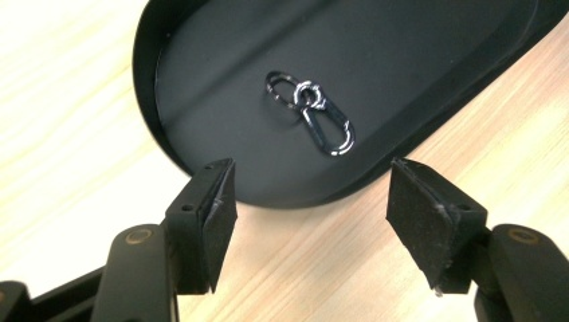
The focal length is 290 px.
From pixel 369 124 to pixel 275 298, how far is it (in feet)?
0.384

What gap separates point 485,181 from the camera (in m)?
0.184

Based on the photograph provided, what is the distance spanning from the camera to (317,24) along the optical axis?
0.187 m

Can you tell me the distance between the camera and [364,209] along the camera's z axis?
0.174 metres

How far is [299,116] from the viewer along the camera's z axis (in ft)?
0.583

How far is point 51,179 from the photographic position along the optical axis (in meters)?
0.160

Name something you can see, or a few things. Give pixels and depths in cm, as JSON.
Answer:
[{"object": "carabiner clip", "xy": [316, 117], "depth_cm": 17.8}]

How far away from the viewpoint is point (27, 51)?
6.68 inches

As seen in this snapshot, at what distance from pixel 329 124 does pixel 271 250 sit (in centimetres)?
8.2

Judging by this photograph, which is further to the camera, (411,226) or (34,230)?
(34,230)

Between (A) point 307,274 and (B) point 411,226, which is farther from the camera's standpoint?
(A) point 307,274

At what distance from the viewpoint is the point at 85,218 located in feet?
0.521

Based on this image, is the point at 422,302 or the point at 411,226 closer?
the point at 411,226

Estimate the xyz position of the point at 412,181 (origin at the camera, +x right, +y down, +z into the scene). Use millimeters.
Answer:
(38, 6, 87)

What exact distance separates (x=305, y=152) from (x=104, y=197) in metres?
0.117

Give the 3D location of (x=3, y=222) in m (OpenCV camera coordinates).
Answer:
(-0.150, 0.033, 0.155)

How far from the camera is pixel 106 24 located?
17.6cm

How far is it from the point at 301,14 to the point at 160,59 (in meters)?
0.093
